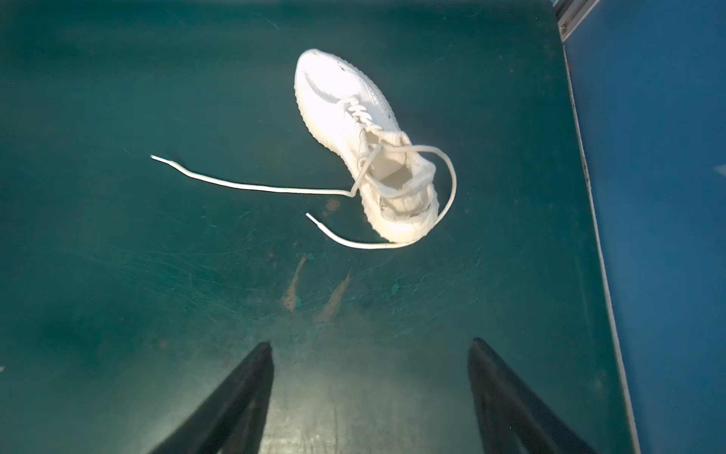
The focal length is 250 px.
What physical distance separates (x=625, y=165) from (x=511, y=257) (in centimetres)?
14.8

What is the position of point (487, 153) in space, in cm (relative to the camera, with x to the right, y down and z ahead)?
(14.3, -6.0, 30.3)

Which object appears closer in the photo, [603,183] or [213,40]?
[603,183]

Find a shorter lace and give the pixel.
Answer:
(354, 242)

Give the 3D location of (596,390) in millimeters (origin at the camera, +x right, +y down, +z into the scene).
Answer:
(225, 168, 250)

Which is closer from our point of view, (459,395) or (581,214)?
(459,395)

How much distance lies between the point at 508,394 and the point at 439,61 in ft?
1.15

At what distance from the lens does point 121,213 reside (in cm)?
29.5

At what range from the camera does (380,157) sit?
22.9 cm

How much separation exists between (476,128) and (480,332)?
21.6 cm

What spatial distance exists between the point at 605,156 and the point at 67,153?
63.8cm

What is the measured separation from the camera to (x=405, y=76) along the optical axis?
1.073 ft

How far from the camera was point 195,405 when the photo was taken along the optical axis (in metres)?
0.25

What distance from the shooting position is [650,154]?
0.25 metres

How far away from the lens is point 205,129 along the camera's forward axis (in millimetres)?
316

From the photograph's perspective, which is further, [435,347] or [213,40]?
[213,40]

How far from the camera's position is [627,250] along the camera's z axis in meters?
0.26

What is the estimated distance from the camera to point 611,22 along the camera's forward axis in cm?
29.9
